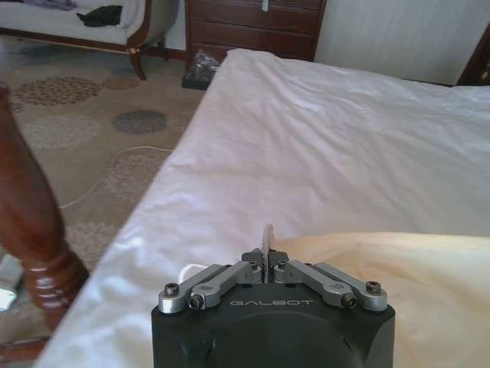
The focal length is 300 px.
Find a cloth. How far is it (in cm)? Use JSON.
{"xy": [104, 15], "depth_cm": 247.9}
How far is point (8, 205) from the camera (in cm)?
42.3
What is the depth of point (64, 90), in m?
2.33
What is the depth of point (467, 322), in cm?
41.7
